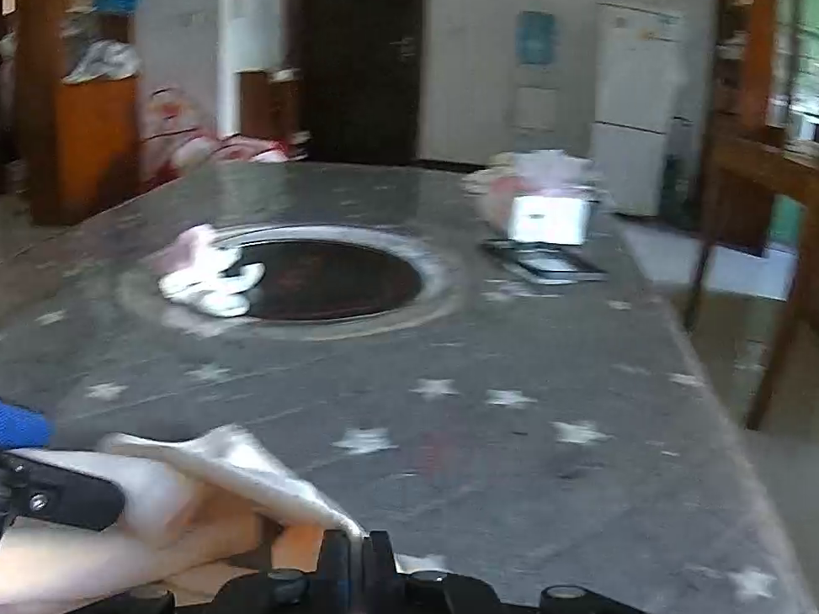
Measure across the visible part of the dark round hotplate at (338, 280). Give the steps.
Physical size ≈ 14.6 cm
Edge pixels: (262, 280), (422, 280)
Size in the image = 422 - 262 = 160 px
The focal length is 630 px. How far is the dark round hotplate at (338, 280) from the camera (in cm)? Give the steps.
Depth = focal length × physical size / size in the image = 630 × 14.6 / 160 = 57.5 cm
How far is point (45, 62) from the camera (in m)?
2.733
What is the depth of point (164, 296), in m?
0.514
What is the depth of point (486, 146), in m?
4.108
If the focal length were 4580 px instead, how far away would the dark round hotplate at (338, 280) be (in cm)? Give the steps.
Depth = focal length × physical size / size in the image = 4580 × 14.6 / 160 = 417.9 cm
